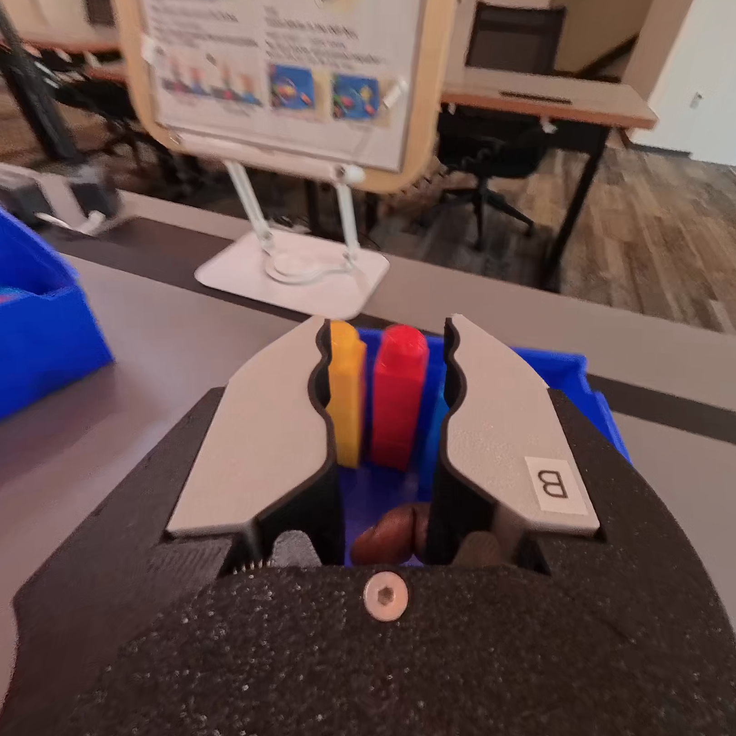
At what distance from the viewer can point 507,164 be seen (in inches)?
64.84

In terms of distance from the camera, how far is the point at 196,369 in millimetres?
386

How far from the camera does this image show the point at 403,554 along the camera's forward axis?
8.23 inches

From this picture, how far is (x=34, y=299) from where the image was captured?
30.4cm

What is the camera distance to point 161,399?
0.359 meters

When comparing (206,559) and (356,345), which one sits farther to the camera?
(356,345)

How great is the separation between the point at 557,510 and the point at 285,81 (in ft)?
1.346

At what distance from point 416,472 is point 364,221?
6.814 ft

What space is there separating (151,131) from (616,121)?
137.2cm

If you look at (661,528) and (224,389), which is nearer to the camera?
(661,528)

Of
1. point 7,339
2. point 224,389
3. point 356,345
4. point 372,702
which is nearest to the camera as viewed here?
point 372,702

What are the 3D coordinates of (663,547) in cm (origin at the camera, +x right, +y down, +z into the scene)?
(4.9, 2.9, 5.9)

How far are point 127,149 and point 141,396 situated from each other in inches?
136.92

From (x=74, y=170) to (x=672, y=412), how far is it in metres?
0.862

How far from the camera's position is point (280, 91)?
0.336 m

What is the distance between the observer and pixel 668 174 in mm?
2902

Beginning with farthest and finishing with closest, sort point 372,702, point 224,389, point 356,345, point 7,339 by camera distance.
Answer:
1. point 7,339
2. point 356,345
3. point 224,389
4. point 372,702

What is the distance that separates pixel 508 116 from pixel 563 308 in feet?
4.044

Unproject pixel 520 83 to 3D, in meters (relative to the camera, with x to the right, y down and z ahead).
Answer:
(0.644, -1.199, 1.415)

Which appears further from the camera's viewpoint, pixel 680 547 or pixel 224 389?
pixel 224 389

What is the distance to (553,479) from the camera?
0.229 ft

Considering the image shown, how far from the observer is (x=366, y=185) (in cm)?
35.2

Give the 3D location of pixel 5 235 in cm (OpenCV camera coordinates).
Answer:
(-39.4, -14.7, 42.0)
